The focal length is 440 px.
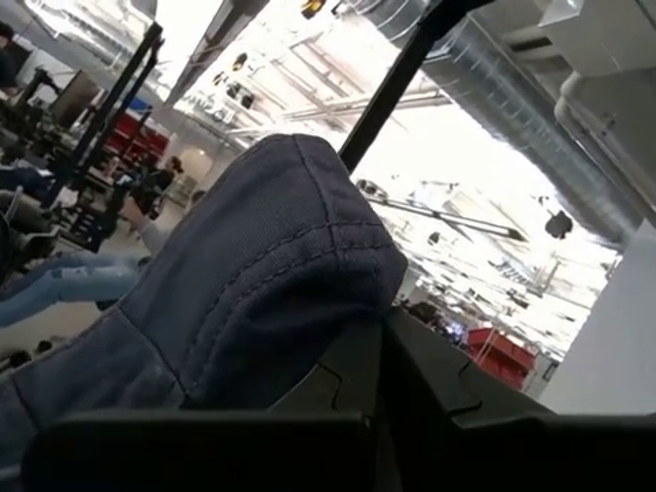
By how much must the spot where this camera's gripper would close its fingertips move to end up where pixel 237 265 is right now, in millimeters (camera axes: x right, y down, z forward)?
(-37, -15, 10)

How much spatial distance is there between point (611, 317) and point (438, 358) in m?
3.390

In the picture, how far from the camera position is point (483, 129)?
9.780 ft

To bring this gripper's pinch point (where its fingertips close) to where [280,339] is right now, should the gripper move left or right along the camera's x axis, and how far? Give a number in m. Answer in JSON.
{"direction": "left", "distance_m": 0.025}

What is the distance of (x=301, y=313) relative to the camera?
11.0 centimetres

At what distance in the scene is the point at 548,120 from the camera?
2873 mm

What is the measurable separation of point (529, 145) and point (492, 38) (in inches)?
30.15

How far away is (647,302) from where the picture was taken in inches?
107.44

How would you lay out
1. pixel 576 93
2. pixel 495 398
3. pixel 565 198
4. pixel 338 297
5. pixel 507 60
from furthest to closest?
pixel 565 198 → pixel 507 60 → pixel 576 93 → pixel 338 297 → pixel 495 398

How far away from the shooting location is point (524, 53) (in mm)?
2664

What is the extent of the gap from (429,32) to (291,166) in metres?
0.723

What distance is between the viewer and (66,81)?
298.2cm

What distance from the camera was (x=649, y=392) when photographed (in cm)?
247.7

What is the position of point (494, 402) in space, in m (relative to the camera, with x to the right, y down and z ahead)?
(0.023, 0.022, 0.060)

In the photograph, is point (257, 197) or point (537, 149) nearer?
point (257, 197)

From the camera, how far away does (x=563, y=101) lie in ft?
7.159

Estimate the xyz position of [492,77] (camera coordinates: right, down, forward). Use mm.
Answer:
(1000, -1024, 2655)

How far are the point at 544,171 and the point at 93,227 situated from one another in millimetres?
2953

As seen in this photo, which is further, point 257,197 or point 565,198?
point 565,198

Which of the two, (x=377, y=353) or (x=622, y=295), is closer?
(x=377, y=353)

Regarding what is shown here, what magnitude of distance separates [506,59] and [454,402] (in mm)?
3059

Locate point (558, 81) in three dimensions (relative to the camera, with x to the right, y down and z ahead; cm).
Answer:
(144.9, -103.6, 273.4)

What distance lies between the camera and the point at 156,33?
198.3cm

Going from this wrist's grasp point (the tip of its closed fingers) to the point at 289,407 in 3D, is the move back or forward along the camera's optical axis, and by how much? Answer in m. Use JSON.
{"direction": "back", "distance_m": 0.048}

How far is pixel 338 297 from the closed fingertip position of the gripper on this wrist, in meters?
0.013

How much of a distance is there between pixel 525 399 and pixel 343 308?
53 millimetres

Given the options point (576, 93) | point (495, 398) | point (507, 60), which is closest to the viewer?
point (495, 398)
